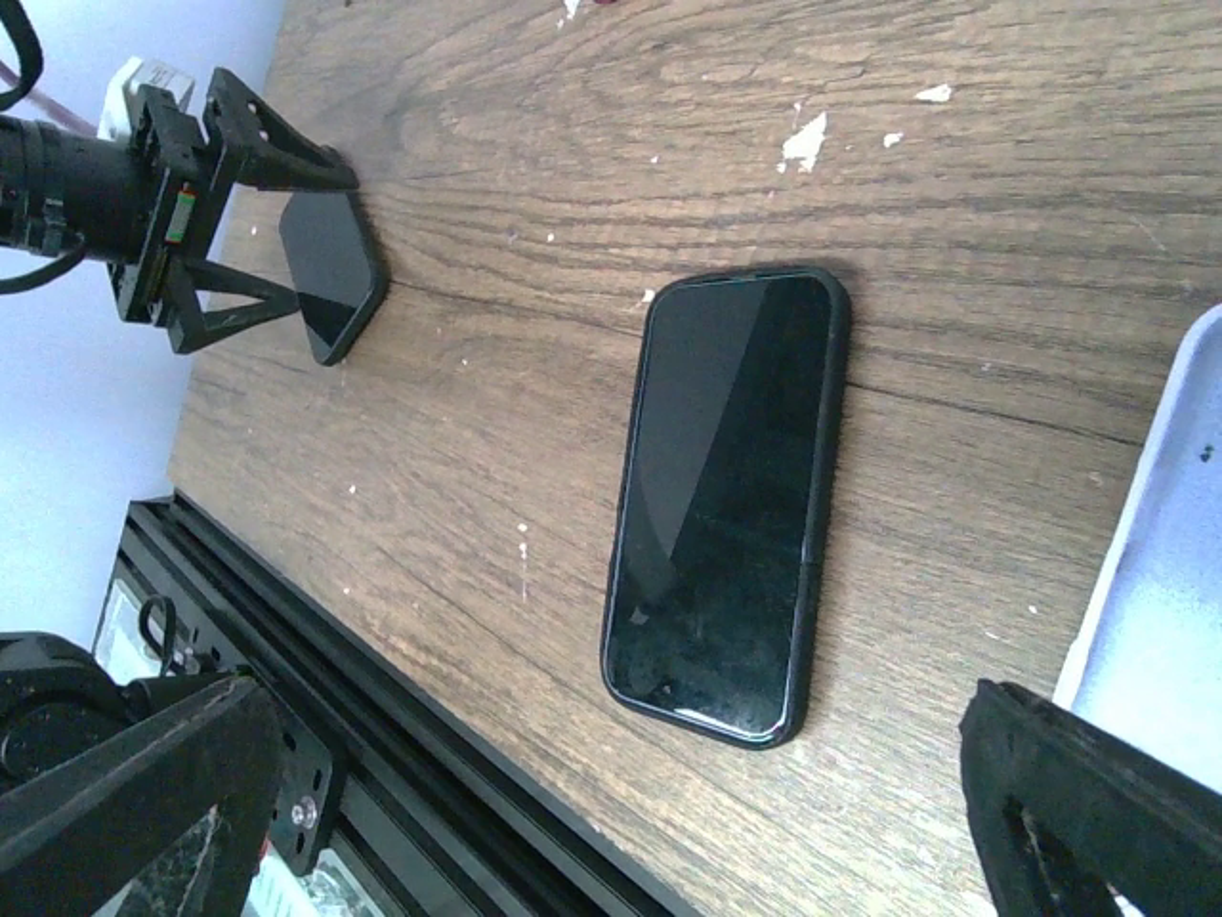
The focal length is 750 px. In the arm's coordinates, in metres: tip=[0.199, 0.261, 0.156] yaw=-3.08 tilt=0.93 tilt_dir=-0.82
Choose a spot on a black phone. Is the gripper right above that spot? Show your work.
Black phone: pixel (745, 352)
Where the gripper would land: (960, 675)
Offset right in the image ≈ -0.053 m
Offset up in the image ≈ 0.101 m
Image right, in the arm's axes = (cos(yaw), sin(yaw)) = (cos(-3.08), sin(-3.08)) = (-0.998, -0.062)
Image up, in the arm's axes = (-sin(yaw), cos(yaw)) = (0.062, -0.998)
Move = offset right · image right + offset up · image up = -0.053 · (-0.998, -0.062) + 0.101 · (0.062, -0.998) = (0.059, -0.098) m
Target = tip + move = (0.199, 0.261) + (0.059, -0.098) = (0.258, 0.163) m
Length of the move = √(0.059² + (-0.098)²) = 0.114 m
Lined up (within 0.02 m)? 0.114 ≥ 0.02, so no
